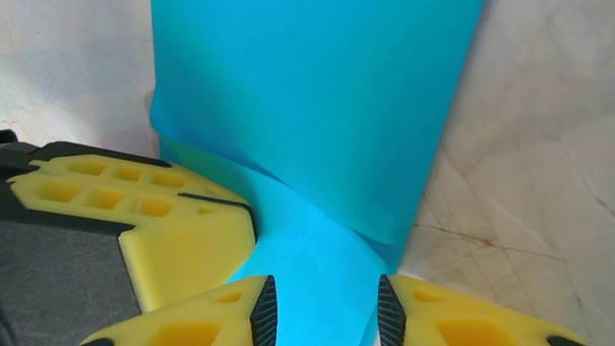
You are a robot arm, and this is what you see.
What's the depth of the teal paper at (315, 21) in this frame? I need it in millimetres. 91
How far sideways must you move the gripper to be aligned with the teal paper at (315, 21)? I need it in millimetres. Count right as positive. -3
Using the camera on the wrist, should the hand be nudged up or down to point right at the teal paper at (315, 21)? up
